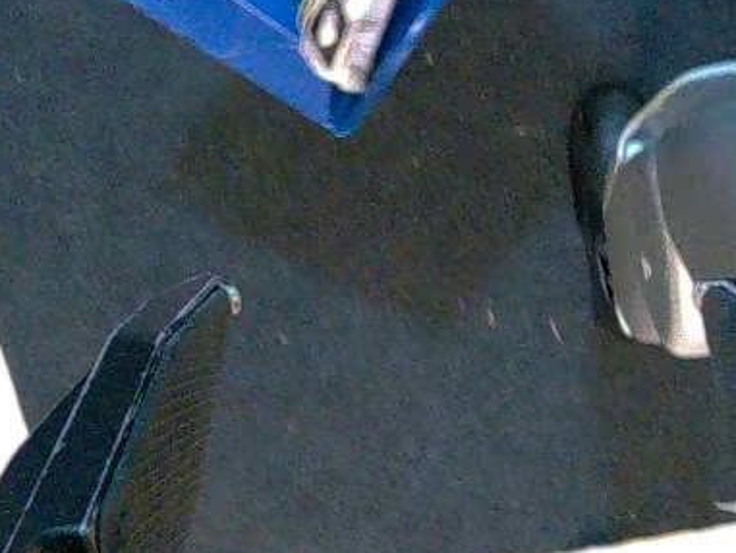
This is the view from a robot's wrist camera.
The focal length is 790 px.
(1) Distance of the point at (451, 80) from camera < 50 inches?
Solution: yes
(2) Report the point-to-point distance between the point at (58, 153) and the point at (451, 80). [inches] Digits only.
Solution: 12.4
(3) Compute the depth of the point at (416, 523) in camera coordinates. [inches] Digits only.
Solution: 28.4
